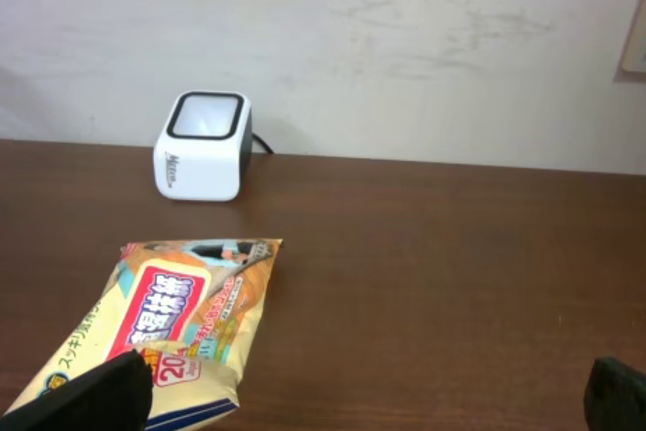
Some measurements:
How far left/right must the TCP travel to sit in line with the white barcode scanner seen at 204,144?
[A] left 0.173 m
[B] right 0.173 m
[A]
Measured only along the gripper's pointing direction, how far away from the fingertips is the white barcode scanner seen at 204,144?
[A] 0.098 m
[B] 0.390 m
[C] 0.195 m
[D] 0.049 m
[B]
